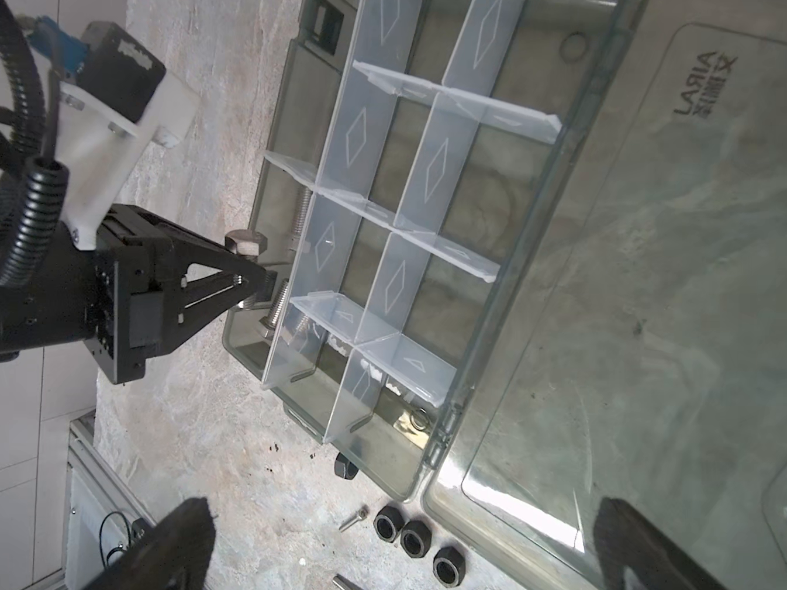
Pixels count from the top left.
- If the robot turns its camera a little to the right, does the lid at (726,368) move toward the middle of the view?
= yes
- Which way does the lid at (726,368) slide in the picture if it's pulled toward the black hex nut at (414,534), right or left?
= left
- With a dark bar growing down from the image's top, would the black hex nut at (414,534) stay uncovered longer than the lid at (726,368)?
= yes
